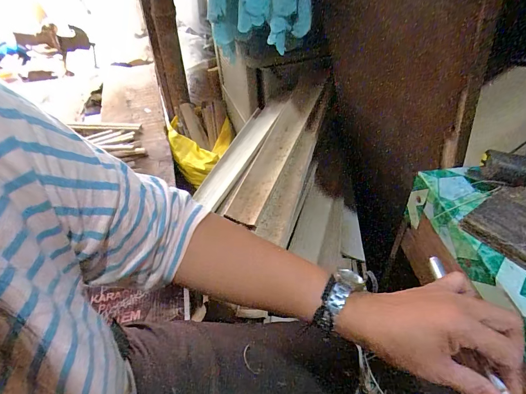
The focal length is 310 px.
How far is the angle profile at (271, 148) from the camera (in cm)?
65.3
